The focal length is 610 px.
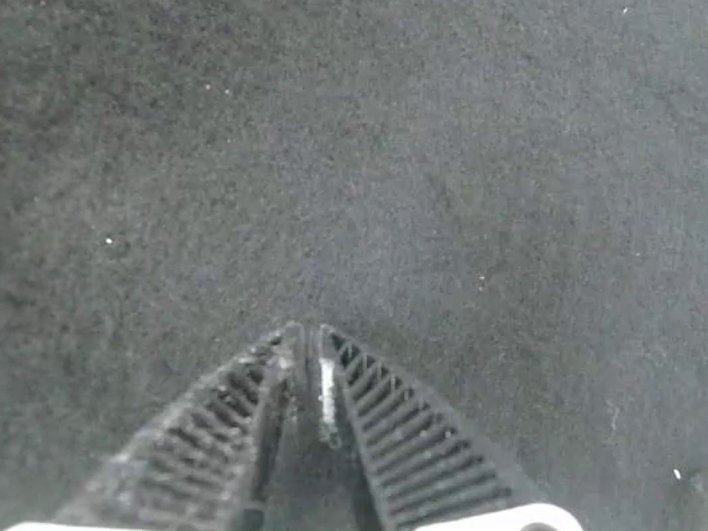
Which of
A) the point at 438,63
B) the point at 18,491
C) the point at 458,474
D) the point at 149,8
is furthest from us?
the point at 438,63

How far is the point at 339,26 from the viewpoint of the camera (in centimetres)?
17.6

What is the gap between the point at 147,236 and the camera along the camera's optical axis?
0.150 meters

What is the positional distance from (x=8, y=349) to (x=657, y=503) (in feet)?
0.610

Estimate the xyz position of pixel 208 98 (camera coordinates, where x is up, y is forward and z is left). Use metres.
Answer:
(0.044, 0.160, 0.038)

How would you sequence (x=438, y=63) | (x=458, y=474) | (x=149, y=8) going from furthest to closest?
(x=438, y=63), (x=149, y=8), (x=458, y=474)

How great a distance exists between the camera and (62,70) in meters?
0.150

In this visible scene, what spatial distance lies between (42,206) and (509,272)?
127 mm

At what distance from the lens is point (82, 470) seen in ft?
0.454

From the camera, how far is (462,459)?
0.095m

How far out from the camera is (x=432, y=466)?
9.5cm

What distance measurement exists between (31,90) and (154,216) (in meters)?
0.041

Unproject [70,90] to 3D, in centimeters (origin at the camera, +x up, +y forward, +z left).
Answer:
(4.3, 14.9, 6.9)

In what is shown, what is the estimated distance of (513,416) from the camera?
176mm

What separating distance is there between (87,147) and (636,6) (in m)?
0.189

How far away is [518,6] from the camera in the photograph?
198 mm

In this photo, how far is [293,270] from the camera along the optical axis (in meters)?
0.161

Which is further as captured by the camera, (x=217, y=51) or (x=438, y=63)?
(x=438, y=63)

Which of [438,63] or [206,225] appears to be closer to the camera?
[206,225]

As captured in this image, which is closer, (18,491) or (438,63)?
(18,491)

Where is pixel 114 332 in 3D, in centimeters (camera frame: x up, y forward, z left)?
(-1.6, 14.4, 5.6)

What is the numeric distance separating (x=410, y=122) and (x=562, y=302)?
72 millimetres

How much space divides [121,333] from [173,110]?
0.058 meters
